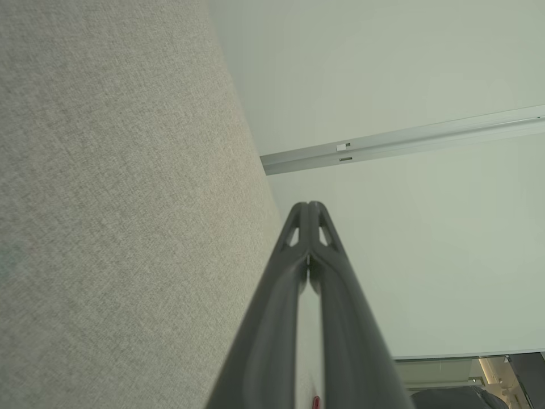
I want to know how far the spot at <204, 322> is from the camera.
From where the picture was taken, the spot at <204, 322> is about 24.1 centimeters away.
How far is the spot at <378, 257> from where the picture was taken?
Looking through the camera, the spot at <378, 257> is about 87.6 centimeters away.
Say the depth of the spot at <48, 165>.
The depth of the spot at <48, 165> is 14.4 centimeters.
